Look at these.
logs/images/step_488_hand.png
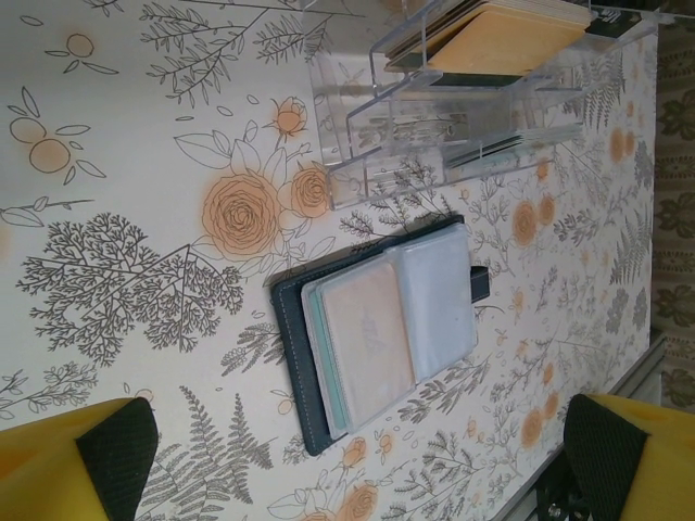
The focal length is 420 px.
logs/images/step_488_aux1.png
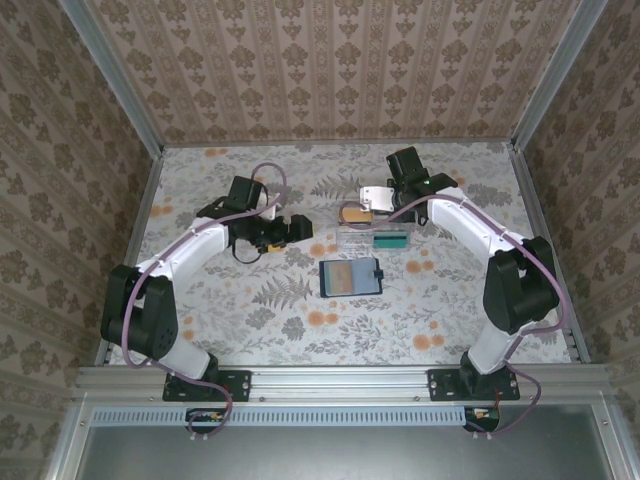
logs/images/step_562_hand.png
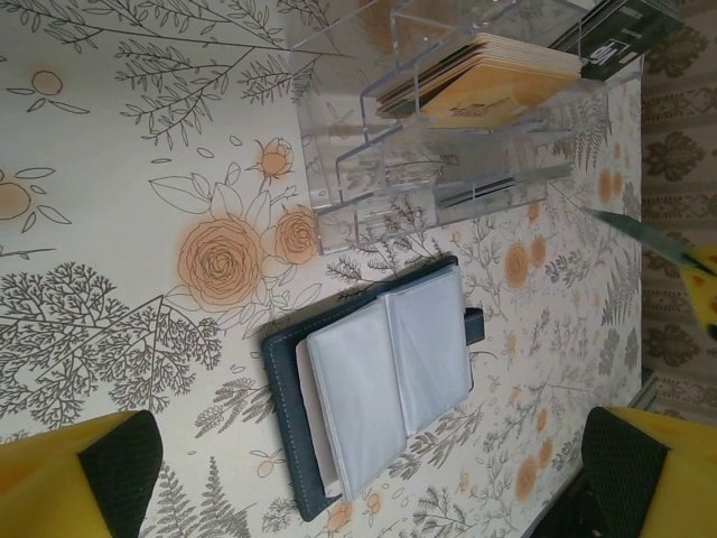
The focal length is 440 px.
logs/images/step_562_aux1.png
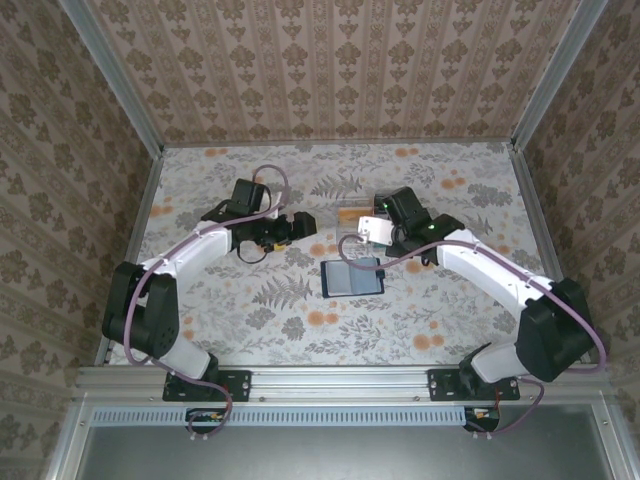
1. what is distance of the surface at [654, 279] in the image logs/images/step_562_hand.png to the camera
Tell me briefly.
0.656 m.
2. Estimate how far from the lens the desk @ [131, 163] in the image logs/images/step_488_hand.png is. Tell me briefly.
About 0.169 m from the camera.
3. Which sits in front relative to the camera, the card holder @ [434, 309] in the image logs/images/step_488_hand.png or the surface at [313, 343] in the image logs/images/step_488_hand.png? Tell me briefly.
The surface at [313, 343] in the image logs/images/step_488_hand.png is nearer the lens.
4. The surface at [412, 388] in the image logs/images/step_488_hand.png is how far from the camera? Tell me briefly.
The surface at [412, 388] in the image logs/images/step_488_hand.png sits about 0.273 m away.
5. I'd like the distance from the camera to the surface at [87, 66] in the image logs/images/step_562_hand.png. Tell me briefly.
Maybe 0.154 m.
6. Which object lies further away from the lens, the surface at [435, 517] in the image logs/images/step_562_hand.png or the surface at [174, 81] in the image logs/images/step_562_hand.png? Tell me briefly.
It would be the surface at [435, 517] in the image logs/images/step_562_hand.png.
